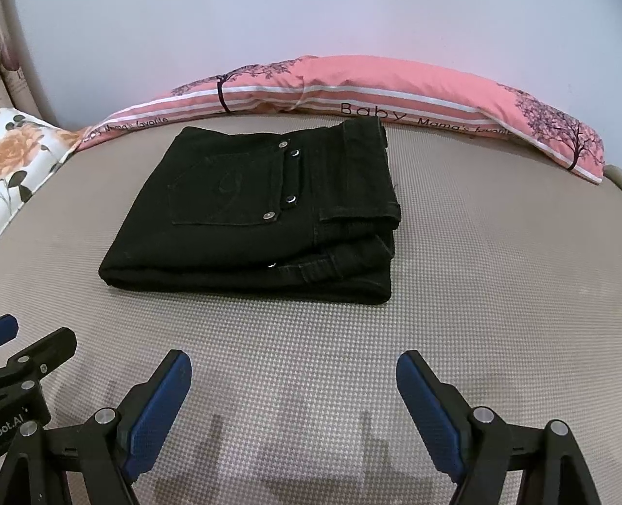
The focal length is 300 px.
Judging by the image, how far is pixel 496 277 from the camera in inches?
8.78

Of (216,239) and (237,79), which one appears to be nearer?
(216,239)

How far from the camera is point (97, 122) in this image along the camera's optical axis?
69.2 cm

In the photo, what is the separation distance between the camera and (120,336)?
0.205 meters

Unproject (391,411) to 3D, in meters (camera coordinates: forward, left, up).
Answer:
(0.163, -0.052, -0.099)

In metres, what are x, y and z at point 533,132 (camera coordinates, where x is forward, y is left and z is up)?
(0.327, -0.332, 0.184)

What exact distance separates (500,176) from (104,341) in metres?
0.468

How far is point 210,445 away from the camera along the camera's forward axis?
152 millimetres

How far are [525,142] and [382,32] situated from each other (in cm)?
31.9

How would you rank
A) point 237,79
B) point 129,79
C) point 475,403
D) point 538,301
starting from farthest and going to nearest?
point 129,79 → point 237,79 → point 538,301 → point 475,403

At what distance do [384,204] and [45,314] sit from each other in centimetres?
34.6

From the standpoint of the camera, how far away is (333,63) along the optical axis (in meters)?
0.381

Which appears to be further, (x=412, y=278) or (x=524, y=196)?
(x=524, y=196)

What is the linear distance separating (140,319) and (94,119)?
85.9cm

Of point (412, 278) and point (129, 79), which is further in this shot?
point (129, 79)

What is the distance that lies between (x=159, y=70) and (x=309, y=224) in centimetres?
66.0

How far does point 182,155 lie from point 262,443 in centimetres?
30.2

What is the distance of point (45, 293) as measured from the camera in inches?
9.37

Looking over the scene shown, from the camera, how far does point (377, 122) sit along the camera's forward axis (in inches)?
10.31

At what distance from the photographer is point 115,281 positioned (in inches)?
8.92

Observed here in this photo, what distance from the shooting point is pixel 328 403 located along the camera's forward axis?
17.0 cm

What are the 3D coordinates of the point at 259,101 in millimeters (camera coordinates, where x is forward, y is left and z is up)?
(417, 76, 235)

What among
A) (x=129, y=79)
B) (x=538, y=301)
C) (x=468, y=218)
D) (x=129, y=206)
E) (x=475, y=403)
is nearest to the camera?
(x=475, y=403)
